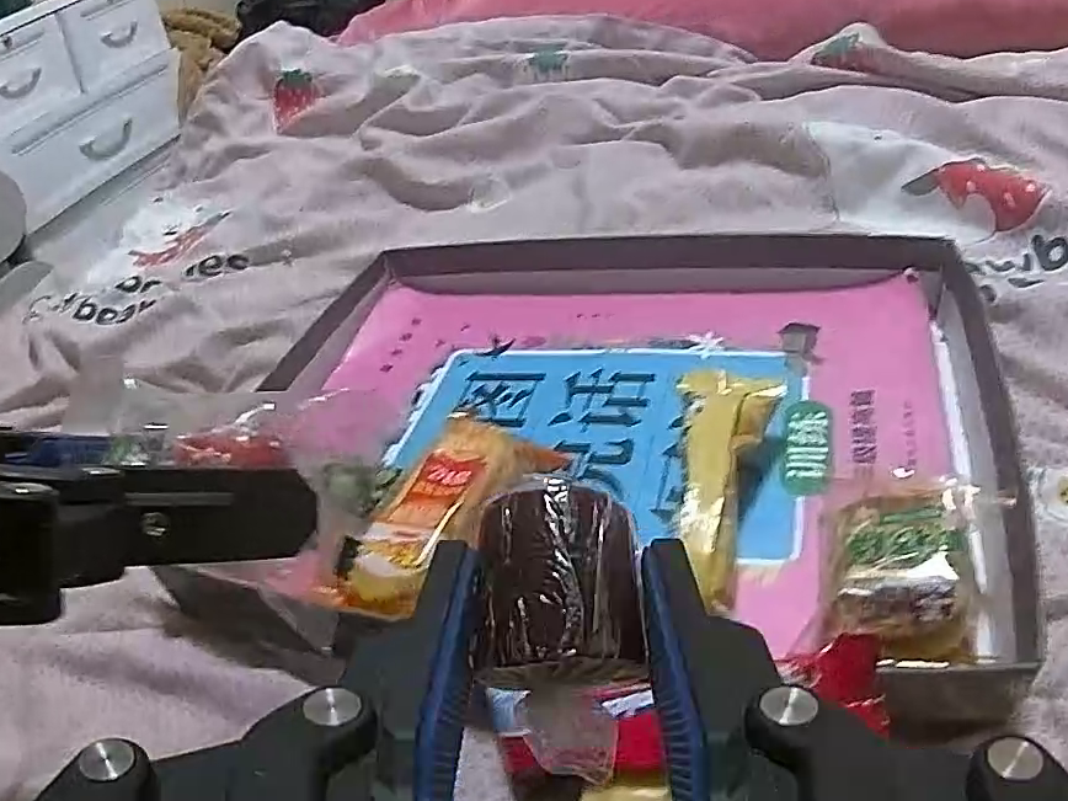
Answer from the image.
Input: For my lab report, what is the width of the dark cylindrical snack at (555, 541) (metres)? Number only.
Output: 0.022
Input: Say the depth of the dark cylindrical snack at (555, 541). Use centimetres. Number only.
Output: 10.8
